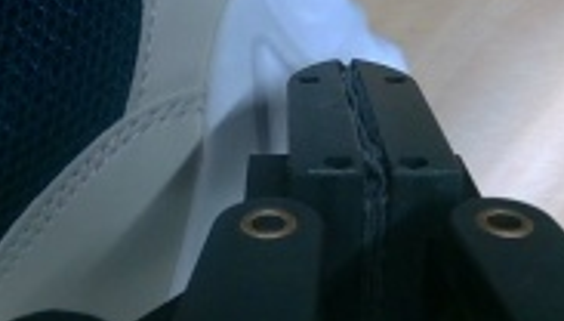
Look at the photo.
closer to viewer the spot at (442, 54) vs the spot at (346, 226) = the spot at (346, 226)
depth at the spot at (485, 38) = 7.9 inches
distance from camera to the spot at (429, 192) = 3.5 inches
the spot at (519, 128) / the spot at (463, 282) distance = 5.4 inches
farther from camera (the spot at (396, 115) vs the spot at (463, 282)) = the spot at (396, 115)
the spot at (519, 128) distance from lens = 7.8 inches
